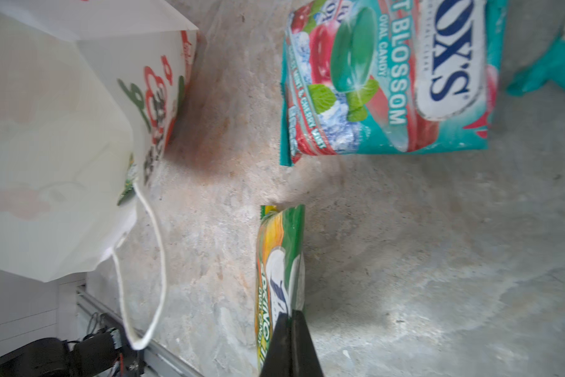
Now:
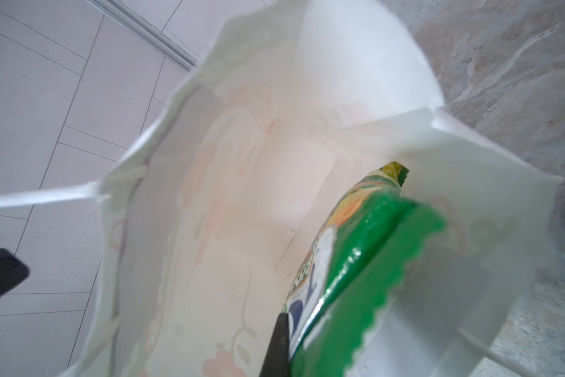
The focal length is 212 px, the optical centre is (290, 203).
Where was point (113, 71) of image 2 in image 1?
out of view
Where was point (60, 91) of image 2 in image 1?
out of view
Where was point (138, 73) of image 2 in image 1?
out of view
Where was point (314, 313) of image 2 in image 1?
moved
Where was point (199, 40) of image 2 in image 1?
out of view
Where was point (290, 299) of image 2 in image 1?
moved
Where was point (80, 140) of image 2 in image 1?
out of view
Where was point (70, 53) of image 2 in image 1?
out of view
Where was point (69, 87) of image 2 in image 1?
out of view
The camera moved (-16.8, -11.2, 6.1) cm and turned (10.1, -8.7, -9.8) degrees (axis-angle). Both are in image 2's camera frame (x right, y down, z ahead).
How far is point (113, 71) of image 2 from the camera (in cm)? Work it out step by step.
Same point in image 1: out of view, so can't triangulate
Depth by eye ≈ 52.0 cm
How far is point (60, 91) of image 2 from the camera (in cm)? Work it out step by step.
Same point in image 1: out of view, so can't triangulate
Depth by eye ≈ 46.1 cm
